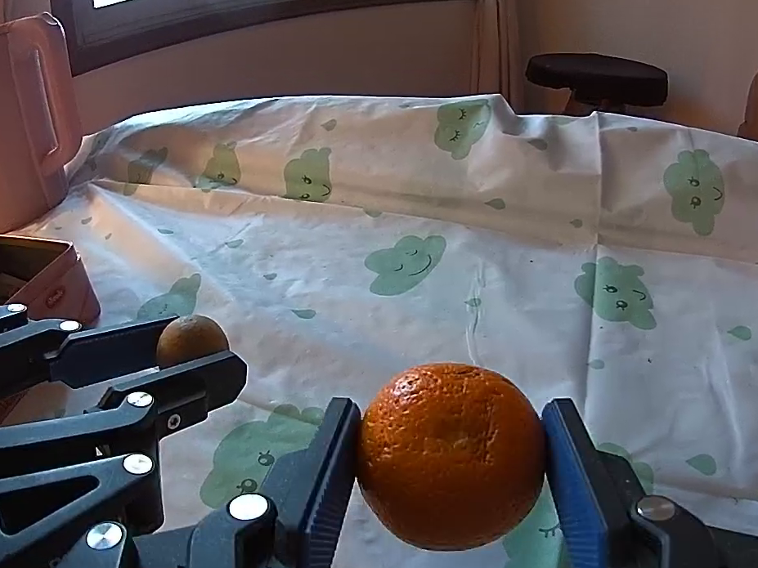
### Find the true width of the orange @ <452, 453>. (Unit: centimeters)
About 4.1 centimeters.

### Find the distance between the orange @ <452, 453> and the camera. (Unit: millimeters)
About 99 millimeters.

